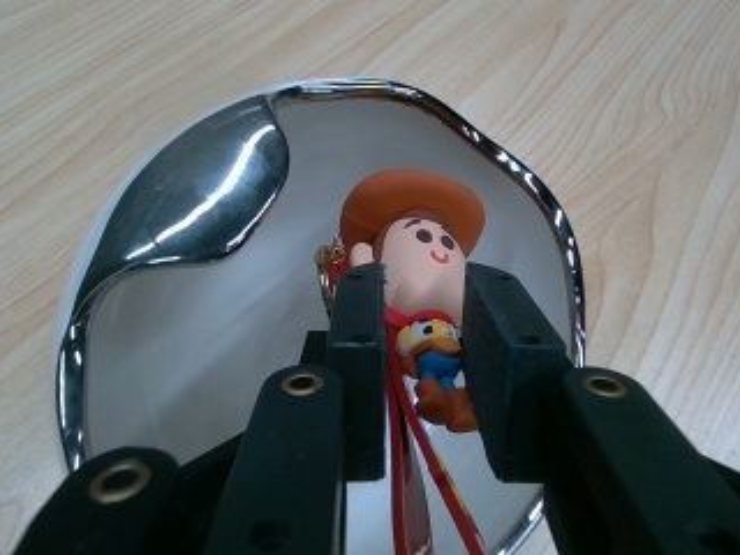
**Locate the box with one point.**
I don't see the box anywhere in the frame.

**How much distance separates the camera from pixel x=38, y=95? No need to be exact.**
26 cm

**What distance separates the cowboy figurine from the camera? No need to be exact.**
12 cm

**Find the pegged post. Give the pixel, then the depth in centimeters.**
I can't see the pegged post here.

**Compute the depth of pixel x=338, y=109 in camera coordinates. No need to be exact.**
13 cm

